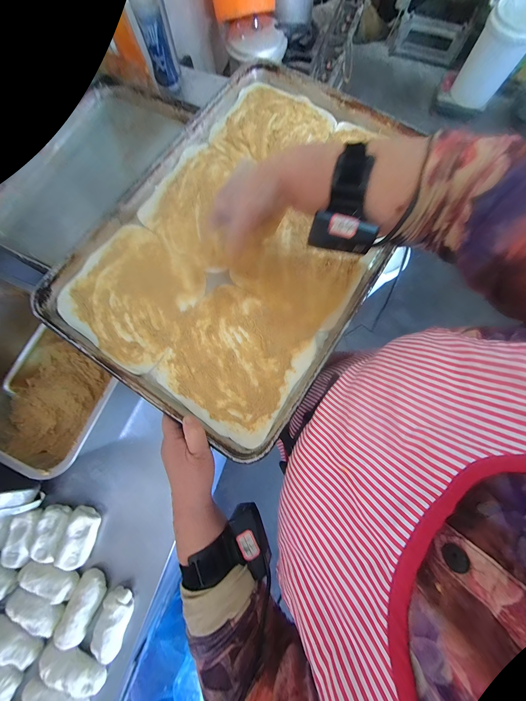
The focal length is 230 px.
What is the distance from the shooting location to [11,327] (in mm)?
510

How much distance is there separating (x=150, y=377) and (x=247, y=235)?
23.4 centimetres

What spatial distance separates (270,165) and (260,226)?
0.06 m

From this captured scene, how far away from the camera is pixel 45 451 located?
0.39 meters

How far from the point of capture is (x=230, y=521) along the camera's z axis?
0.27m

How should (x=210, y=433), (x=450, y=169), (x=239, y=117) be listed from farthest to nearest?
(x=239, y=117) → (x=210, y=433) → (x=450, y=169)

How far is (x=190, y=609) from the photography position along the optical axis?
0.784ft

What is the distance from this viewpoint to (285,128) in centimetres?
40.9

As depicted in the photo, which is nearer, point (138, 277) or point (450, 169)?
point (450, 169)

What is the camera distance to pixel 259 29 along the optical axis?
1.02m

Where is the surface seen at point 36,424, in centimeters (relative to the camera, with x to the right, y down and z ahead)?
(-41.7, 13.5, 42.0)

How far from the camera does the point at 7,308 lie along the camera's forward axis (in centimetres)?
48.3

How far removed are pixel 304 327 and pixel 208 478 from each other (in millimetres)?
235

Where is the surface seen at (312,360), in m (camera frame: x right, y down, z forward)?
(0.073, 0.014, 0.334)

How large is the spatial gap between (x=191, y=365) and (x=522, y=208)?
1.183ft

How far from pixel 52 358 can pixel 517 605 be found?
0.72 m

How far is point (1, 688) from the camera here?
386mm

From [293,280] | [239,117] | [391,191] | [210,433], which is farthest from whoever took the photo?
[239,117]

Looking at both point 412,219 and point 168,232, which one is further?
point 168,232

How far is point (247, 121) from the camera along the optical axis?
420 mm

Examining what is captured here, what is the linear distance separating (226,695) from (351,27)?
2839 mm

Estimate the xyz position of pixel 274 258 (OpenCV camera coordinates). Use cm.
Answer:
(1.8, -14.3, 35.7)
